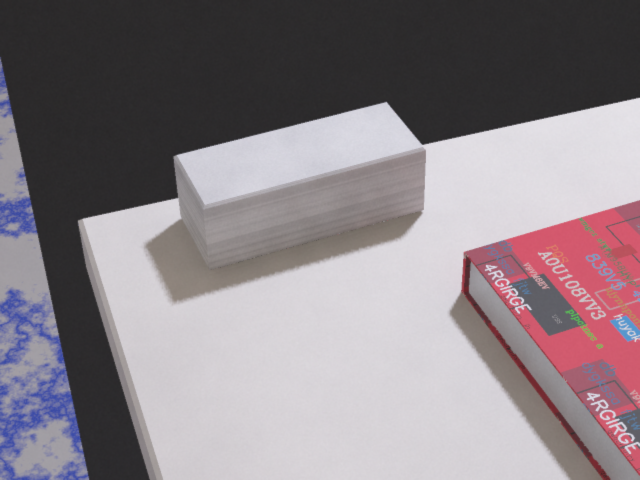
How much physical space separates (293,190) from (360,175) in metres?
0.029

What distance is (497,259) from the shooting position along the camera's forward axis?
0.487 metres

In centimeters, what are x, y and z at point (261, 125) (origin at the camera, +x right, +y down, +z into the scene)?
(-3.9, -7.6, 84.8)

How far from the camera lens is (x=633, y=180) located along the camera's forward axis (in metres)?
0.559

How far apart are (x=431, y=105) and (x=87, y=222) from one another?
39.2cm

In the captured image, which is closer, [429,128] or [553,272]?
[553,272]

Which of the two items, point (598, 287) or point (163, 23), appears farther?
point (163, 23)

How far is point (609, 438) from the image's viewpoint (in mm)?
424

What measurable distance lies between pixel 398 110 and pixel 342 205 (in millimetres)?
364

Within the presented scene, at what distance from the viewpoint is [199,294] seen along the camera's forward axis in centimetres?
50.8

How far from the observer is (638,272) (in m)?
0.480

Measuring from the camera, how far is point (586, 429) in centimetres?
43.8

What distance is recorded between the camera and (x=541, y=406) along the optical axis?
0.458 meters

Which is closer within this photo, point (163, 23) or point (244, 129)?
point (163, 23)

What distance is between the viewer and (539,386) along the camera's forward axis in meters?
0.464

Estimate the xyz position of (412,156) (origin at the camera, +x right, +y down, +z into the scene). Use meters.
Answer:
(0.038, -0.034, 0.524)

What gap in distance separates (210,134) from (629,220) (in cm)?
39.2
